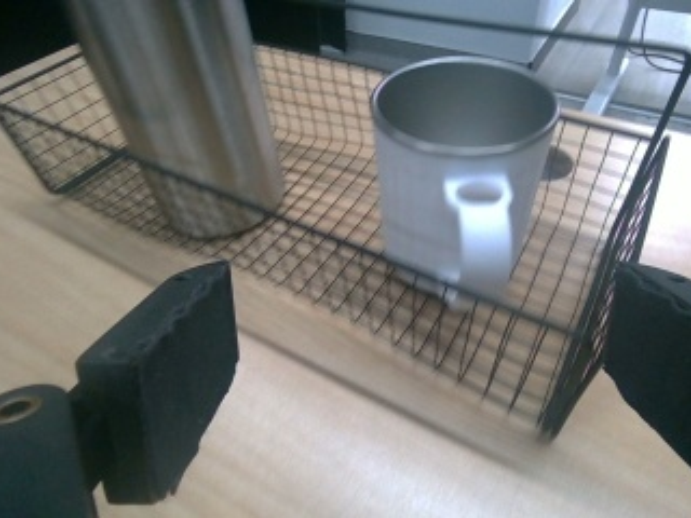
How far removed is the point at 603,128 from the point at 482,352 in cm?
13.6

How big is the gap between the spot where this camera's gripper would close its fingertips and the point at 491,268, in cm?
8.3

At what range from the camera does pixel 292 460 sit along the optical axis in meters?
0.213

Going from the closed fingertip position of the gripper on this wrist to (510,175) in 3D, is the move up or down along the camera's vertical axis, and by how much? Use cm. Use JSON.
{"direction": "up", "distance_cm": 4.1}

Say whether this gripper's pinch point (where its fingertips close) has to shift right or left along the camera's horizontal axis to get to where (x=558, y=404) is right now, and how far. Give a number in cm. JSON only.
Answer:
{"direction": "right", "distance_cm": 7.3}

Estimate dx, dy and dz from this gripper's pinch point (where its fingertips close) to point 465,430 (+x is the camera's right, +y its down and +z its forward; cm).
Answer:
(3.8, 7.3, 10.1)

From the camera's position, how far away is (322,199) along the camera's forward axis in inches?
13.11

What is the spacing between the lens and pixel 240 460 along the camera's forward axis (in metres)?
0.215

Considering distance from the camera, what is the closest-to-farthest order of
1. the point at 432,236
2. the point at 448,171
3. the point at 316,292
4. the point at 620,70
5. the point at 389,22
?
1. the point at 448,171
2. the point at 432,236
3. the point at 316,292
4. the point at 620,70
5. the point at 389,22

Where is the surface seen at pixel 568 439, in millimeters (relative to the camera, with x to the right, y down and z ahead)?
(101, 82, 205)

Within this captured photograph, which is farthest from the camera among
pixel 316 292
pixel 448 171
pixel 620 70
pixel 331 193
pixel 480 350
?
pixel 620 70

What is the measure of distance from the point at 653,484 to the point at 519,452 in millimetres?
55

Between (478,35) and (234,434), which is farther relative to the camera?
(478,35)

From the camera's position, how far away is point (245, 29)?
25.8cm

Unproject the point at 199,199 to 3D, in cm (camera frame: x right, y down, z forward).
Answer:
(-8.7, -3.6, 28.8)

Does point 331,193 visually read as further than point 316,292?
Yes

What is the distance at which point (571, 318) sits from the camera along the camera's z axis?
9.55 inches

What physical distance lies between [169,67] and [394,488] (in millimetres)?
223

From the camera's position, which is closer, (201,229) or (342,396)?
(342,396)

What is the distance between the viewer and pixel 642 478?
0.624 feet

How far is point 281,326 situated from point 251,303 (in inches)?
1.03

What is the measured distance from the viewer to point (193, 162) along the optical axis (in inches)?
10.71

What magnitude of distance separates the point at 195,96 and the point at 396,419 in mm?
192

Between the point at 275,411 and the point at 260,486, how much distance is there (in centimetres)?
3.4

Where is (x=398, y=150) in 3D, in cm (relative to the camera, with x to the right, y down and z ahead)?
(2.3, -4.7, 20.2)

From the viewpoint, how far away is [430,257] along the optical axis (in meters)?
0.227

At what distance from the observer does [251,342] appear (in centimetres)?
25.8
